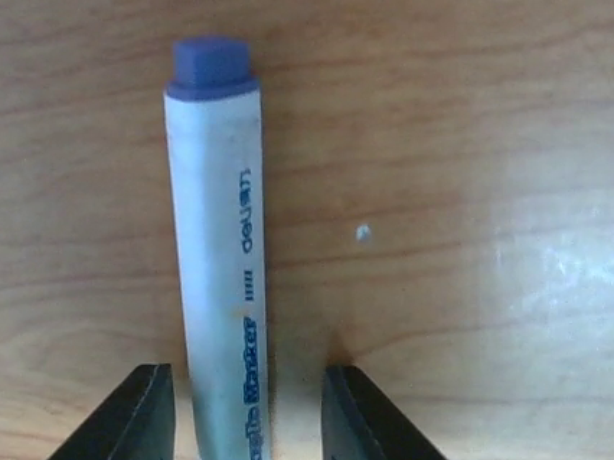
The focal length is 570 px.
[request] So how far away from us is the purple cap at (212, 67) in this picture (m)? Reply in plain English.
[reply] In this image, the depth of the purple cap at (212, 67) is roughly 0.073 metres.
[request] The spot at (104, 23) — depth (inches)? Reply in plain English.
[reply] The spot at (104, 23) sits 3.0 inches from the camera.
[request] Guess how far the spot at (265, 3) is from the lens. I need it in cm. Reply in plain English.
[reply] The camera sees the spot at (265, 3) at a depth of 7.5 centimetres.
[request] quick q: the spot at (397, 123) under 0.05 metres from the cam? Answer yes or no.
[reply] No.
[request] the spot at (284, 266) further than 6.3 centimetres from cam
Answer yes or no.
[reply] Yes.
